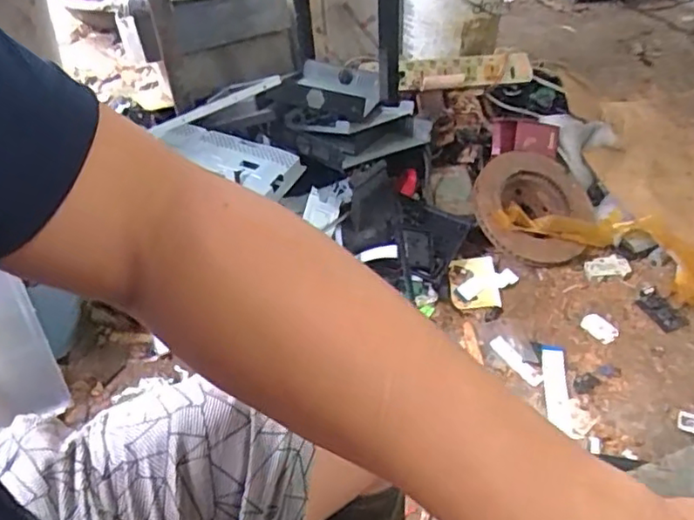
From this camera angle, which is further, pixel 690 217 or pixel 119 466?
pixel 690 217

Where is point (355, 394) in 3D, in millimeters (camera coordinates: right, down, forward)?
(3, 49, 222)

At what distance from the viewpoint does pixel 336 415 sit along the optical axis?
0.224 metres

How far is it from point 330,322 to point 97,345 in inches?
39.33

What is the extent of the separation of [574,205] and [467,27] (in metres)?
0.610

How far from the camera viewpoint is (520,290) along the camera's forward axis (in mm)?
1160

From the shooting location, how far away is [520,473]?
0.658 ft

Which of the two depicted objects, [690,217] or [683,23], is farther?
[683,23]

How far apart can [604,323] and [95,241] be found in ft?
3.423

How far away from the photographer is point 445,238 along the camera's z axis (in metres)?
1.216

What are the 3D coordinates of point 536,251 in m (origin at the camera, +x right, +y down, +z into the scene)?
(0.363, -0.016, 1.176)

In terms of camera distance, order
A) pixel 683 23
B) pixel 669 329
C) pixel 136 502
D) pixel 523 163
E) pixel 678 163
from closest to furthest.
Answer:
pixel 136 502, pixel 669 329, pixel 523 163, pixel 678 163, pixel 683 23

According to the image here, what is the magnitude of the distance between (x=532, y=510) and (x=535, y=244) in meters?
1.028

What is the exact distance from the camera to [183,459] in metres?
0.401

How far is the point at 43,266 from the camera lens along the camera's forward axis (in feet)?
0.770

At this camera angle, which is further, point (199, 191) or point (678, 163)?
point (678, 163)

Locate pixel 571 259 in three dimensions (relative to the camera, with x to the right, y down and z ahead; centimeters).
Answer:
(43.9, -0.1, 120.0)

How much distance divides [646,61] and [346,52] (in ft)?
2.804

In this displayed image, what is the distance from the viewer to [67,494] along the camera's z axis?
1.278ft

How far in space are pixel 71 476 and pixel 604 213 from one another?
1.172 m

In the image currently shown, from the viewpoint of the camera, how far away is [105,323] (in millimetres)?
1145

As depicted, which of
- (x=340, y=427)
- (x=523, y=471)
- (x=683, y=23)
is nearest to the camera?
(x=523, y=471)

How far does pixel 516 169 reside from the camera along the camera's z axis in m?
1.241
